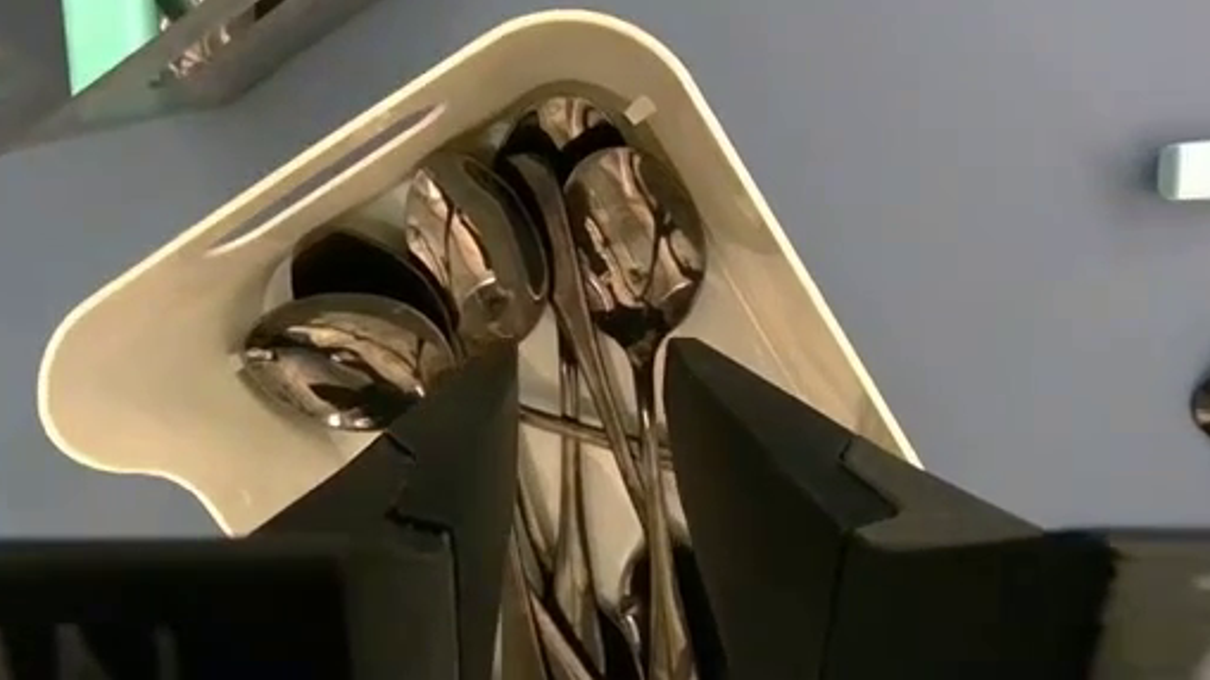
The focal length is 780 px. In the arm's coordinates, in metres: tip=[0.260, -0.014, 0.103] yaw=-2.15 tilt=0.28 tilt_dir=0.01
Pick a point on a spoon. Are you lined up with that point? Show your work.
Spoon: at (638, 227)
Going straight down, the gripper lands at: (633, 289)
Gap right in the image ≈ 0.001 m
Gap up in the image ≈ 0.015 m
Image right, in the arm's axes = (cos(yaw), sin(yaw)) = (cos(-2.15), sin(-2.15)) = (-0.547, -0.837)
Image up, in the arm's axes = (-sin(yaw), cos(yaw)) = (0.837, -0.547)
Move = gap right · image right + gap up · image up = 0.001 · (-0.547, -0.837) + 0.015 · (0.837, -0.547) = (0.012, -0.009) m
Goal = tip + move = (0.260, -0.014) + (0.012, -0.009) = (0.272, -0.023) m
Distance to move = √(0.012² + (-0.009)²) = 0.015 m
Lined up (within 0.02 m)? 0.015 < 0.02, so yes
